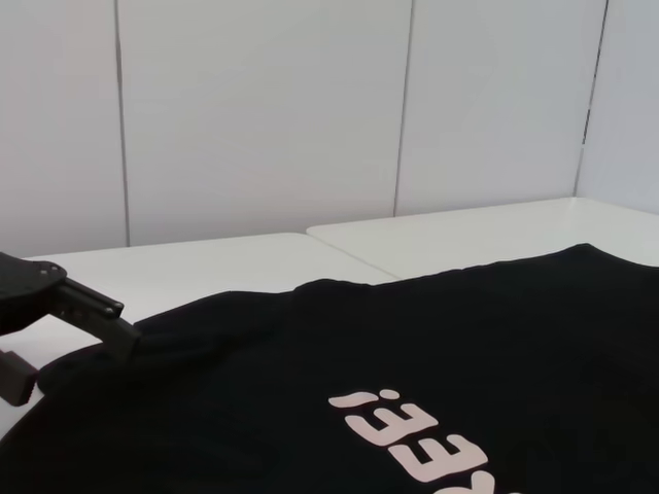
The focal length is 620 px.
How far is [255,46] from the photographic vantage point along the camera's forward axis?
2.600ft

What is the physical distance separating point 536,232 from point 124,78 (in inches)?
23.21

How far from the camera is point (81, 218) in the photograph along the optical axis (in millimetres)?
749

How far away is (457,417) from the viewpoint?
398 millimetres

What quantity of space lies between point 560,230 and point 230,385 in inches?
26.08

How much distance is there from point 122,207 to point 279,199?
0.210m

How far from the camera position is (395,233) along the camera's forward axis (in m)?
0.852

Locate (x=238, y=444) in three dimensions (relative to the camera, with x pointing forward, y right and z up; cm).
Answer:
(35.2, -5.5, -11.0)

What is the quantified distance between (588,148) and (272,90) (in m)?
0.627

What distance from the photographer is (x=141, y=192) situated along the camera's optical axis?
77.4 cm

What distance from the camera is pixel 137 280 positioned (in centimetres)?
61.4

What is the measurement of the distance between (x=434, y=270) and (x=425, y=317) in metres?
0.150

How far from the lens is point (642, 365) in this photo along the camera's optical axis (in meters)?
0.488

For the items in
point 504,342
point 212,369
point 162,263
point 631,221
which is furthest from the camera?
point 631,221

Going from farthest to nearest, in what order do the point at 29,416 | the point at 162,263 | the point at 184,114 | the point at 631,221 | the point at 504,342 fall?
the point at 631,221, the point at 184,114, the point at 162,263, the point at 504,342, the point at 29,416

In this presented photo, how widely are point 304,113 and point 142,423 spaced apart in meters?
0.567

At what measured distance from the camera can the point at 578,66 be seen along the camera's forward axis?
3.535ft

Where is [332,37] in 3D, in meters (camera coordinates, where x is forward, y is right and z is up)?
(0.838, -0.005, 0.282)

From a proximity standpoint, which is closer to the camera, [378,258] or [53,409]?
[53,409]

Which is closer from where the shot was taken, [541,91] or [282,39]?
[282,39]

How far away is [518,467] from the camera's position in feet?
1.148

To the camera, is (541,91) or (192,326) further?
(541,91)

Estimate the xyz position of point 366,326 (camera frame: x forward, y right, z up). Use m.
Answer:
(0.526, 0.026, -0.066)
